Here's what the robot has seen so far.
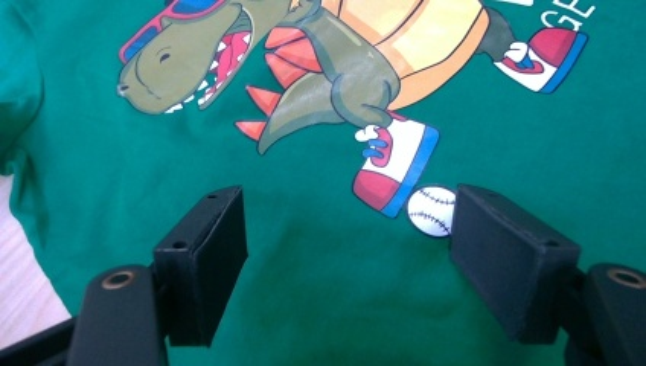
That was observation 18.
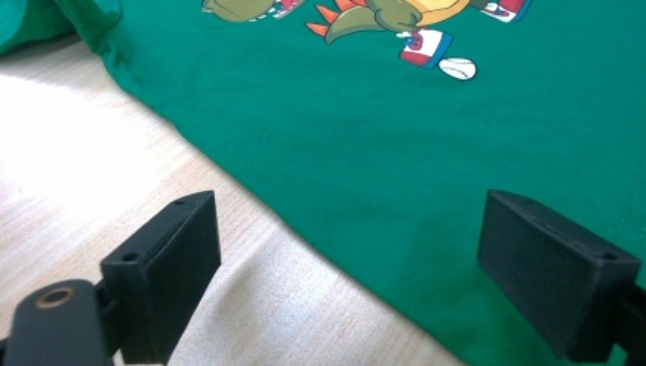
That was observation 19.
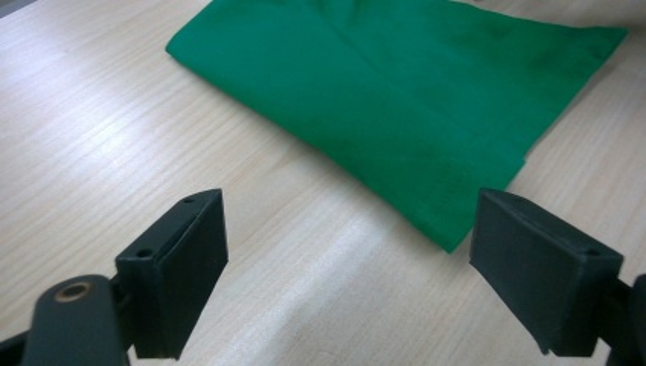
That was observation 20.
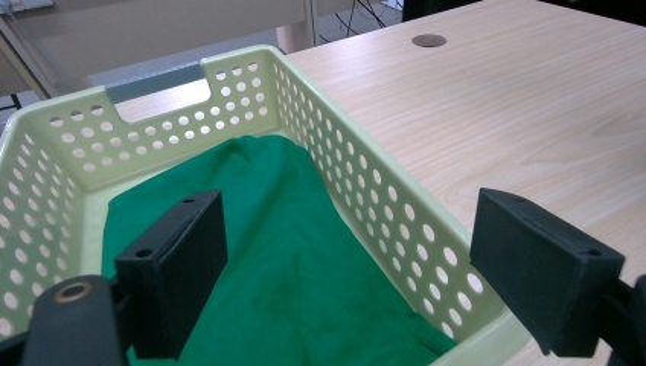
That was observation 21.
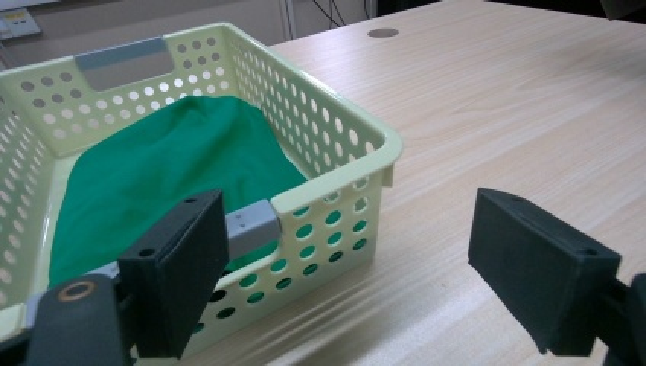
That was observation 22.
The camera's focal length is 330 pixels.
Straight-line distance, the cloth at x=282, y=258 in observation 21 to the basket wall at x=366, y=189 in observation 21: 6.8 cm.
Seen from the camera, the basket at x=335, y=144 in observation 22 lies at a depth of 19.7 cm.
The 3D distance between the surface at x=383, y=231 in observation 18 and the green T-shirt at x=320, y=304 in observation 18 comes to 2.7 cm.
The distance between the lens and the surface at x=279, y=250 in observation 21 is 21.5 cm.
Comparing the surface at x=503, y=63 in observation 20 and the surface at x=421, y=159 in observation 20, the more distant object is the surface at x=503, y=63 in observation 20.
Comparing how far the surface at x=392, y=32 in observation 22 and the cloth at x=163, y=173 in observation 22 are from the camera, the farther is the surface at x=392, y=32 in observation 22.
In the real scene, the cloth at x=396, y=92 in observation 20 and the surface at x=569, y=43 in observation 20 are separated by 11.2 cm, point to point.
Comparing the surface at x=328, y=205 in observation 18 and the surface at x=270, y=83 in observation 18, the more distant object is the surface at x=270, y=83 in observation 18.
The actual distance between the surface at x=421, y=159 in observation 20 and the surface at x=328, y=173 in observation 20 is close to 4.9 cm.
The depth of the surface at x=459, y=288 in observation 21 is 14.9 cm.
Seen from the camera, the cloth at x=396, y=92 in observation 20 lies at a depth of 19.9 cm.
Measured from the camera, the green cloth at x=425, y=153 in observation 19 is 16.3 cm away.
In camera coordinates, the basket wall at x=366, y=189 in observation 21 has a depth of 20.6 cm.
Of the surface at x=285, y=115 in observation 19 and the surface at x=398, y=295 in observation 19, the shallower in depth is the surface at x=398, y=295 in observation 19.
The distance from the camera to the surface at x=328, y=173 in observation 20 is 17.7 cm.
